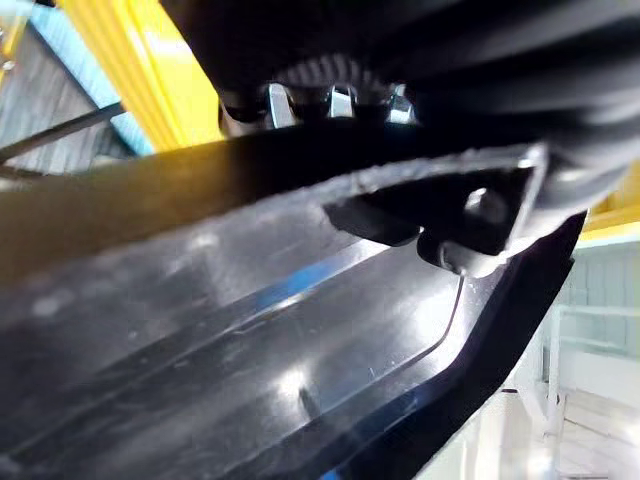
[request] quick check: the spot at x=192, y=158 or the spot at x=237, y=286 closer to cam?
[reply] the spot at x=192, y=158
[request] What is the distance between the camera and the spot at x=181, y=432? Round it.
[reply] 15 cm
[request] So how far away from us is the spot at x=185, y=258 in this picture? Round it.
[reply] 11 cm
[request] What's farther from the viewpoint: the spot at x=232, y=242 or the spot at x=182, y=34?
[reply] the spot at x=232, y=242
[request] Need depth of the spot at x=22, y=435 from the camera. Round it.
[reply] 11 cm
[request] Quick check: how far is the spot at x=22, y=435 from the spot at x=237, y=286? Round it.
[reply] 9 cm
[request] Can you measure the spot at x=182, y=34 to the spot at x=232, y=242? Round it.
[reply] 7 cm
